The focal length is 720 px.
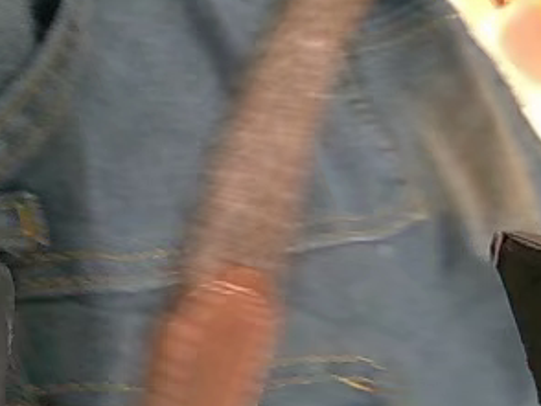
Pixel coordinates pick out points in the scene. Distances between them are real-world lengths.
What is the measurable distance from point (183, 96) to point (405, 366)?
0.380ft

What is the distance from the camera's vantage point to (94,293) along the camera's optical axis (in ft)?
0.568

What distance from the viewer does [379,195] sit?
0.939ft

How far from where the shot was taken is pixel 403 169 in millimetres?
308

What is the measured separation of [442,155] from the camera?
1.103 feet

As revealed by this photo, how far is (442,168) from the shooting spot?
13.06 inches

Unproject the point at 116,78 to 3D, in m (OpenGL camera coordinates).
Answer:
(-0.048, 0.039, -0.219)

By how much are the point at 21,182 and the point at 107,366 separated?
0.050 meters

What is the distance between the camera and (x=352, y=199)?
27.2 cm

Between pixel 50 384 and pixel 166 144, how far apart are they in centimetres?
9.0

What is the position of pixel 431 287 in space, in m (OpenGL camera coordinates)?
(0.060, -0.032, -0.278)

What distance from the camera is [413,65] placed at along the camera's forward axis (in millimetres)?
341

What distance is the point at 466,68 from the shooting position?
336 mm

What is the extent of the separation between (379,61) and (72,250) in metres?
0.204

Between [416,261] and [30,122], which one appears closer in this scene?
[30,122]

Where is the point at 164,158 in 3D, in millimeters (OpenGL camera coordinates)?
(-32, 14, -216)

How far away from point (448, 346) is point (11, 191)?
6.57 inches

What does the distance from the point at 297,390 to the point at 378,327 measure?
50mm

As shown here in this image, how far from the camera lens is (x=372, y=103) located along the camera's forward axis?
318 millimetres
